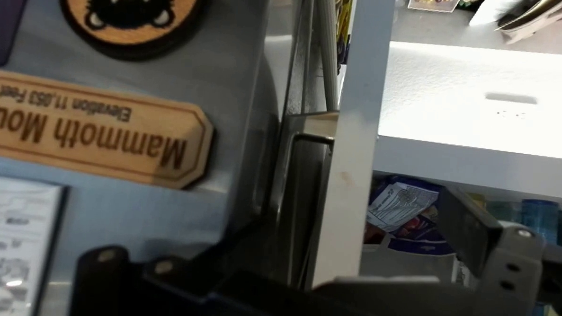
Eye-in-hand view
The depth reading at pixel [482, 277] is 8.8 cm.
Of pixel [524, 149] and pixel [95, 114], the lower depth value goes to pixel [95, 114].
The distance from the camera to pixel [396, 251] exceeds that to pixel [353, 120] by 50.0 cm.
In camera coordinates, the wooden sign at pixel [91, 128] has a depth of 12.4 cm.
